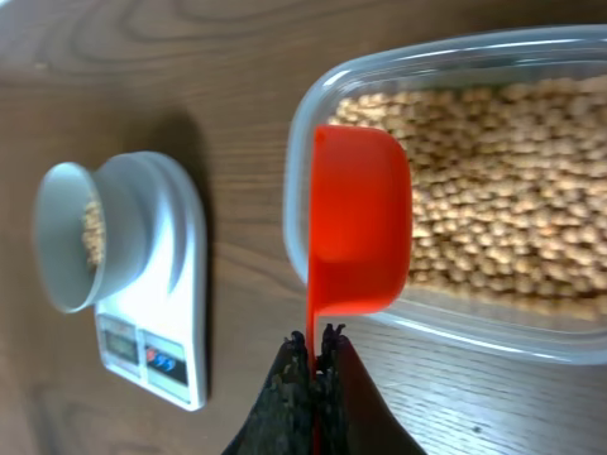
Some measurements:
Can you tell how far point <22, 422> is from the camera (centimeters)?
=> 61.5 centimeters
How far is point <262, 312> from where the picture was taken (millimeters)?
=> 319 millimeters
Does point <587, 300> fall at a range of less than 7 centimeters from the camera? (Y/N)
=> N
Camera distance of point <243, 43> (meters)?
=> 0.322 meters
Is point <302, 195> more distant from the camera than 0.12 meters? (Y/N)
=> Y
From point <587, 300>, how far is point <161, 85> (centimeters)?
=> 37.1 centimeters
